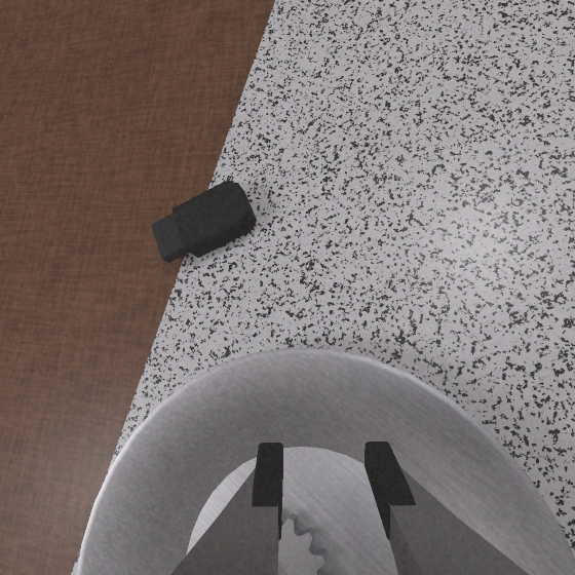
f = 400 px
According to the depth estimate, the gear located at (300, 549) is 16.7 cm from the camera.
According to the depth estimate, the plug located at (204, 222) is 21.3 cm from the camera.
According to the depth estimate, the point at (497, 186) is 19.6 cm from the camera.
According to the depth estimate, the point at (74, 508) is 21.1 cm from the camera.
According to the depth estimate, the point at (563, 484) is 16.0 cm from the camera.
